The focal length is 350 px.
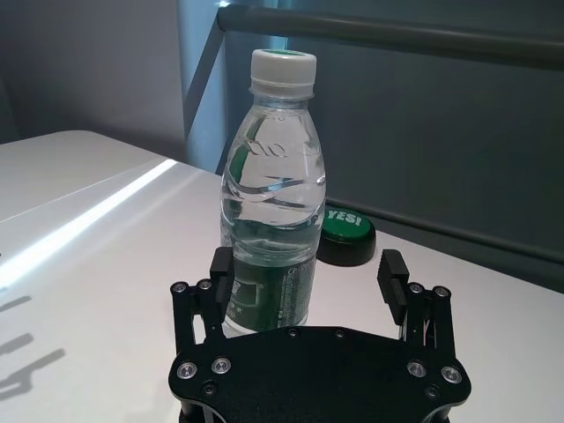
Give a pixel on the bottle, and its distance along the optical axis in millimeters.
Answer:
(273, 189), 173 millimeters

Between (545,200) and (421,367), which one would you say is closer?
(421,367)

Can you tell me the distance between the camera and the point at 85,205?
1.525ft

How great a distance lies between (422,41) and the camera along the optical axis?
56.7cm

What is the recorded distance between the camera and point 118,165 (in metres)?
0.59

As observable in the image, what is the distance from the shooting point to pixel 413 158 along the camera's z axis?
910mm

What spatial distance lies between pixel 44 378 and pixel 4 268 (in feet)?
0.52

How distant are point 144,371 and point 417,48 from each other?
1.987 feet

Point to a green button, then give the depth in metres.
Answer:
[345, 233], 0.391 metres

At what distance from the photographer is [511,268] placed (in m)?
0.91

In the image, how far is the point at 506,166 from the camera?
2.750ft

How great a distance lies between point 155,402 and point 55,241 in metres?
0.25

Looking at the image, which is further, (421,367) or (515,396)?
(515,396)

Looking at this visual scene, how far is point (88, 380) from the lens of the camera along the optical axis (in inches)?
9.99

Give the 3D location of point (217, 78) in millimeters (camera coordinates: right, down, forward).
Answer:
(-140, -286, 724)

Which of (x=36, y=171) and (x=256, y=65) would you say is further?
(x=36, y=171)

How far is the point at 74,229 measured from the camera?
0.42 metres

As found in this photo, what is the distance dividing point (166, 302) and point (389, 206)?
2.601 ft

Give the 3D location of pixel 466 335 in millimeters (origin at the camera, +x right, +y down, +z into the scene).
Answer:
(170, 112, 321)
